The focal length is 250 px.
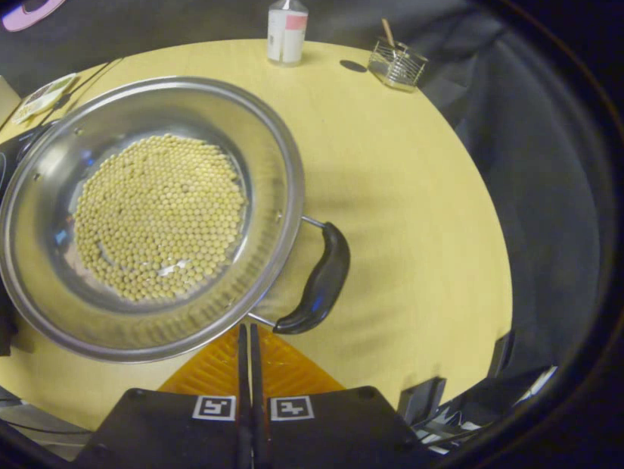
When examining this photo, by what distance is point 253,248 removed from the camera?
0.607ft

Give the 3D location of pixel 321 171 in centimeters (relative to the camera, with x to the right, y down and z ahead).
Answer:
(1.2, -7.4, 24.9)

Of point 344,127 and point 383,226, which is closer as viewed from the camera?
point 383,226

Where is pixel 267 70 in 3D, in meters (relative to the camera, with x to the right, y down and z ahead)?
(-0.052, -0.308, 0.313)

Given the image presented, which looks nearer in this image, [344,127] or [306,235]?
[306,235]

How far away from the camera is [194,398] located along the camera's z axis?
56 mm

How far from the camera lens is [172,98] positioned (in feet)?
0.591

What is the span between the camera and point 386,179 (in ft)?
0.873

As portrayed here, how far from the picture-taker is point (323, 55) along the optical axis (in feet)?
1.229

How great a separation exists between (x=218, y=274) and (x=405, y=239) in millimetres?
187

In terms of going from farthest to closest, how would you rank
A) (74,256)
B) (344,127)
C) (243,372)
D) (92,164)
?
1. (344,127)
2. (92,164)
3. (74,256)
4. (243,372)

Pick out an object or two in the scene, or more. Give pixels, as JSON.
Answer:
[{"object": "pot", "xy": [181, 329]}]

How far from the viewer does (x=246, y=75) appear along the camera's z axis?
0.980 ft

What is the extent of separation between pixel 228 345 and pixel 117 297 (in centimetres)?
13.0

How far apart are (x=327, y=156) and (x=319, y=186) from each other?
48mm

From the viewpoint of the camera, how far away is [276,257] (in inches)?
5.79

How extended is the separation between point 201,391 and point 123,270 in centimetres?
15.8

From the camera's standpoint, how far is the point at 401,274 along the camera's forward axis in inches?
8.95
